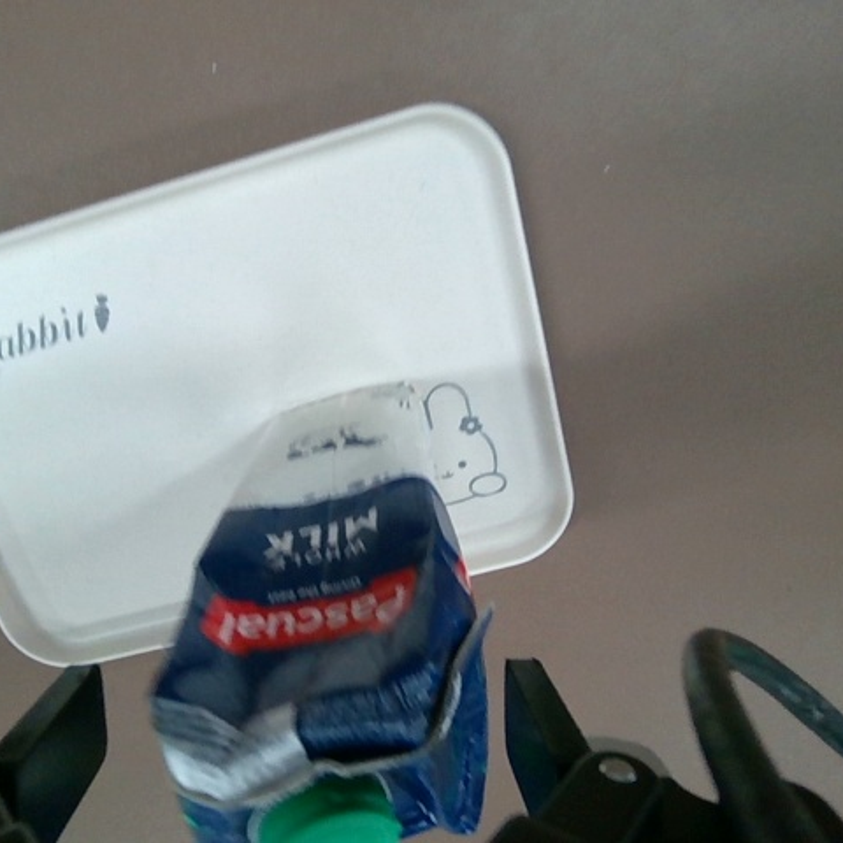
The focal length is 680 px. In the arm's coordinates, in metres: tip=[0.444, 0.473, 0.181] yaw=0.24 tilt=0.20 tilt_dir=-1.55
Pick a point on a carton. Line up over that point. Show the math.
Carton: at (331, 599)
Where the gripper would land: (305, 671)
Error right in the picture: about 0.005 m
Error up in the picture: about 0.007 m
Picture right, in the arm's axes = (cos(yaw), sin(yaw)) = (cos(0.24), sin(0.24)) = (0.971, 0.238)
Picture up, in the arm's axes = (-sin(yaw), cos(yaw)) = (-0.238, 0.971)
Move = error right * picture right + error up * picture up = 0.005 * (0.971, 0.238) + 0.007 * (-0.238, 0.971) = (0.003, 0.008) m
Target = tip + move = (0.444, 0.473) + (0.003, 0.008) = (0.447, 0.481) m
Distance to move = sqrt(0.003^2 + 0.008^2) = 0.009 m
Lined up before moving (within 0.02 m)? 0.009 < 0.02, so yes
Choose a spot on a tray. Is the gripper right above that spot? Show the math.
Tray: at (137, 457)
Where the gripper would land: (305, 671)
Error right in the picture: about -0.100 m
Error up in the picture: about -0.012 m, ignoring height (the point only appears above the landing spot because of the viewpoint)
Picture right, in the arm's axes = (cos(yaw), sin(yaw)) = (cos(0.24), sin(0.24)) = (0.971, 0.238)
Picture up, in the arm's axes = (-sin(yaw), cos(yaw)) = (-0.238, 0.971)
Move = error right * picture right + error up * picture up = -0.100 * (0.971, 0.238) + (-0.012) * (-0.238, 0.971) = (-0.094, -0.035) m
Target = tip + move = (0.444, 0.473) + (-0.094, -0.035) = (0.350, 0.438) m
Distance to move = sqrt((-0.094)^2 + (-0.035)^2) = 0.100 m
Lined up (within 0.02 m)? 0.100 >= 0.02, so no
